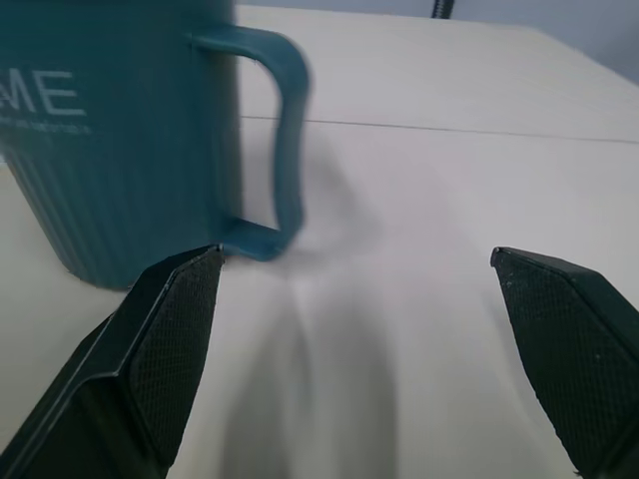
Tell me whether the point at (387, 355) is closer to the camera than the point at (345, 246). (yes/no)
yes
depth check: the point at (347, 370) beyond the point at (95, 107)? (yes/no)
yes
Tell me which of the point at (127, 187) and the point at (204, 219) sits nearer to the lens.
the point at (127, 187)
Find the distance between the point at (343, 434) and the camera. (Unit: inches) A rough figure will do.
4 inches
